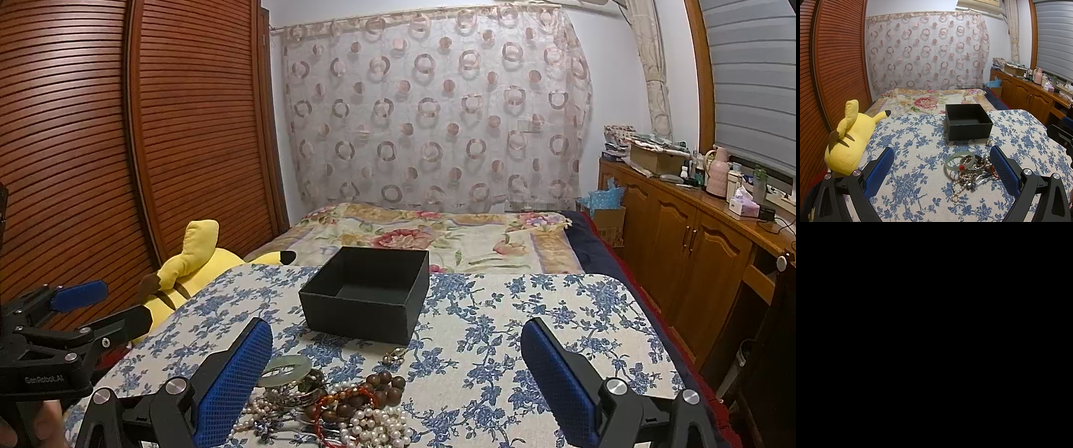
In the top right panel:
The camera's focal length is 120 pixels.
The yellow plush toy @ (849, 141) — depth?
It's about 452 millimetres away.

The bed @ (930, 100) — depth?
It's about 1321 millimetres away.

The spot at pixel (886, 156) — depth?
It's about 94 millimetres away.

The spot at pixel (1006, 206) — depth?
It's about 147 millimetres away.

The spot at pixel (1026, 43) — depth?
It's about 1420 millimetres away.

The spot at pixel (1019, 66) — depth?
It's about 1470 millimetres away.

